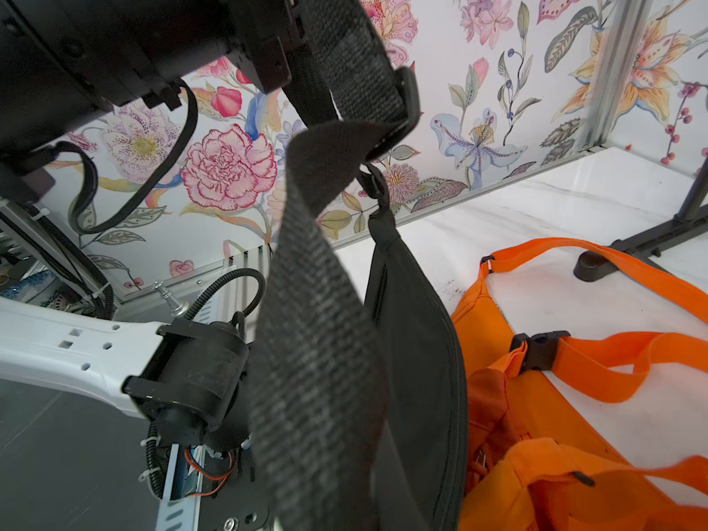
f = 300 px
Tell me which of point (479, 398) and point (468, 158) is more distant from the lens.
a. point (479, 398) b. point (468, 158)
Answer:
b
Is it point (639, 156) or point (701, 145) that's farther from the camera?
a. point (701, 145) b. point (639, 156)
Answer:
b
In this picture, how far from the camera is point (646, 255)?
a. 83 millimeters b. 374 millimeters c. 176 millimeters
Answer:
b
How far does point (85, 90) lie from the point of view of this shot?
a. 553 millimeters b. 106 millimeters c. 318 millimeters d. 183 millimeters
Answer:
b
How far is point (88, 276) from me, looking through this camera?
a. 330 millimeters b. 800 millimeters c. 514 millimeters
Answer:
c
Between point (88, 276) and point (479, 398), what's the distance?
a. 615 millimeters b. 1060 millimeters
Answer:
a
